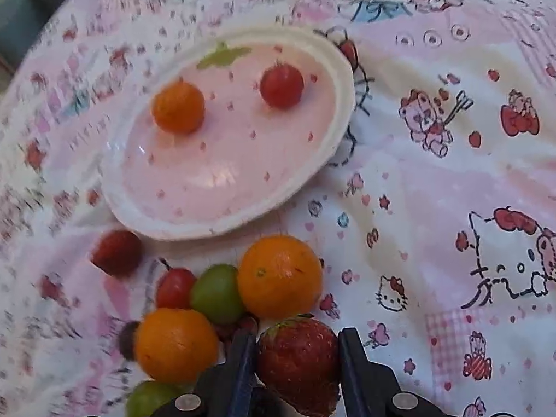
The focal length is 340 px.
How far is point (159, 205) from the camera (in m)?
0.225
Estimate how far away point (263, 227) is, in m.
0.197
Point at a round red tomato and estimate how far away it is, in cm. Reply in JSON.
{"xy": [281, 85], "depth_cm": 21.7}
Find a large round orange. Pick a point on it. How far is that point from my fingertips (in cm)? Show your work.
Where the fingertips would meet: pixel (299, 346), depth: about 12.9 cm
Large round orange: pixel (278, 273), depth: about 15.7 cm
Forward = object depth - fingertip depth = 15.7 - 12.9 = 2.8 cm
Right of the fingertips: about -1.0 cm
Down from the fingertips: about -2.7 cm
Total distance = sqrt(forward^2 + right^2 + down^2) = sqrt(2.8^2 + (-1.0)^2 + (-2.7)^2) = 4.0 cm
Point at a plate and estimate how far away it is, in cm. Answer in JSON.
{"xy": [208, 181], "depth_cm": 22.9}
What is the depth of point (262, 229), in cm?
19.7
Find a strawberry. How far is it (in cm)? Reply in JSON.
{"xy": [299, 364], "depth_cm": 10.4}
